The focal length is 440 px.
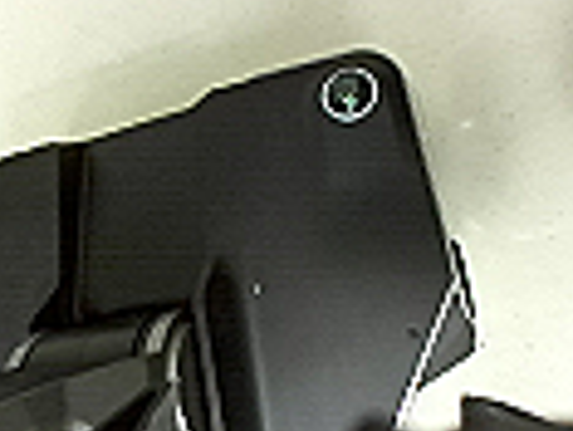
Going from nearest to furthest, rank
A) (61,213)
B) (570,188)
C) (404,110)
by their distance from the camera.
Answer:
(404,110)
(61,213)
(570,188)

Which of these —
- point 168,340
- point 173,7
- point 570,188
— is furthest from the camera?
point 173,7

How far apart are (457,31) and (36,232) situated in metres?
0.663

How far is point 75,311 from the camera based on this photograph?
0.510 m

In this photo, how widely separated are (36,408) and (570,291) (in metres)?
0.652

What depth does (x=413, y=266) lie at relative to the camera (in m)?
0.412

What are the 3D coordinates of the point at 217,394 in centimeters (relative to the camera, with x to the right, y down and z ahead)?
(-5.9, 15.3, 37.7)

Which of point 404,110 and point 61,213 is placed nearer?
point 404,110

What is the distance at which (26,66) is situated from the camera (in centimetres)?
87.9

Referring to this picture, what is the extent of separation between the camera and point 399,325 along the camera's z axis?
40.3 centimetres

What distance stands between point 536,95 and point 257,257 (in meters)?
0.494

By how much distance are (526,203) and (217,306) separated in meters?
0.480

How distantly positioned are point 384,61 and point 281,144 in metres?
0.129

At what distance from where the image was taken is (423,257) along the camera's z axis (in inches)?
16.22

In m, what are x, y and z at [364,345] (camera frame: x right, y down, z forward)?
(0.069, 0.116, 0.403)

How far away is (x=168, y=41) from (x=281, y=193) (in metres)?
0.519

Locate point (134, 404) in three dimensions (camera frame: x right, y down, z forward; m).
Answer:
(-0.045, 0.056, 0.129)

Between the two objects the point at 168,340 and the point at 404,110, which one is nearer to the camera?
the point at 168,340

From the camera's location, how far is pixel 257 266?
43.7cm

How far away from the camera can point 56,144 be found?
551 millimetres

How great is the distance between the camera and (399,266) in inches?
16.32

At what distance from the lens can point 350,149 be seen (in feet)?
1.448
